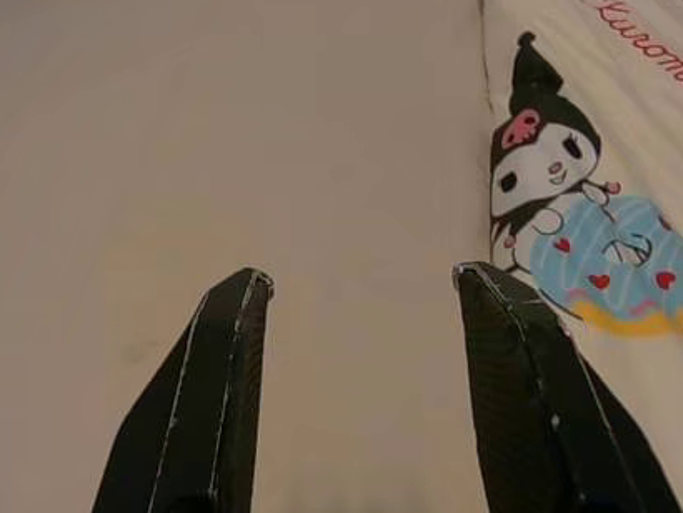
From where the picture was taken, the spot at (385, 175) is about 56.8 cm away.
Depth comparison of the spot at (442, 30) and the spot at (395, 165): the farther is the spot at (442, 30).
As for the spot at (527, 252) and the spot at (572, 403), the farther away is the spot at (527, 252).
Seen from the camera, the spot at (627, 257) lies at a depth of 46.7 cm.
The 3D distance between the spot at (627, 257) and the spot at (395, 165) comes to 19.7 cm.
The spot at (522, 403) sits 8.1 cm from the camera.
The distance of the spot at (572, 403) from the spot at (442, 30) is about 68.0 cm.
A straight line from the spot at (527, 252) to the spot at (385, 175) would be 14.9 cm long.
